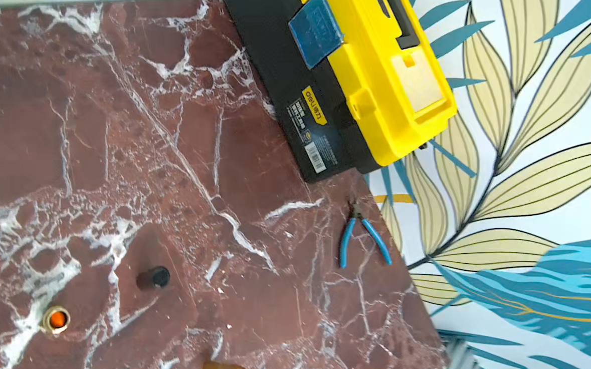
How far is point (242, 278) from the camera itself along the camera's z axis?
42.0cm

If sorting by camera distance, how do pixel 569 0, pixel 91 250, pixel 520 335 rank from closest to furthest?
pixel 91 250
pixel 569 0
pixel 520 335

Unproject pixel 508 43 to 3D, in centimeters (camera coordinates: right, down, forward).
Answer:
(27.7, -17.6, 53.3)

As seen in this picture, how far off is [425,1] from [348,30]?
0.21 metres

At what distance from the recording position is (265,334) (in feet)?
1.38

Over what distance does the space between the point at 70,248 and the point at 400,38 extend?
464 mm

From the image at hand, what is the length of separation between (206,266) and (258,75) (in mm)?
303

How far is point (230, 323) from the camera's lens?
391 mm

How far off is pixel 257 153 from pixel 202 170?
10.0 centimetres

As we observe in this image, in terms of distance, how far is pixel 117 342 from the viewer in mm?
299

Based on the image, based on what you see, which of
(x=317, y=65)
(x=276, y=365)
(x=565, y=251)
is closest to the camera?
(x=276, y=365)

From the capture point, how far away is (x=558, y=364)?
630 millimetres

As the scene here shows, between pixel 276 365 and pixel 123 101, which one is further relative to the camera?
pixel 276 365

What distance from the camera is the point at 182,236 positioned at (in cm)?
37.9

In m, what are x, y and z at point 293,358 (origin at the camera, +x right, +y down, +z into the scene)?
(-0.005, 0.214, 0.439)

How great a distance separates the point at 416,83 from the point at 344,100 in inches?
3.73

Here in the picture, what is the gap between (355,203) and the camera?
2.018ft

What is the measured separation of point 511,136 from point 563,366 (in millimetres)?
365

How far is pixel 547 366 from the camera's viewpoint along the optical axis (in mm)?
642

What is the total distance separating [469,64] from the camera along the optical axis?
0.57 metres

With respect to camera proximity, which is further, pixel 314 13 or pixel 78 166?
pixel 314 13

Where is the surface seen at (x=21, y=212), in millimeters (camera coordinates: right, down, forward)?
(-259, 24, 273)

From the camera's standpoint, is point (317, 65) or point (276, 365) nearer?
point (276, 365)
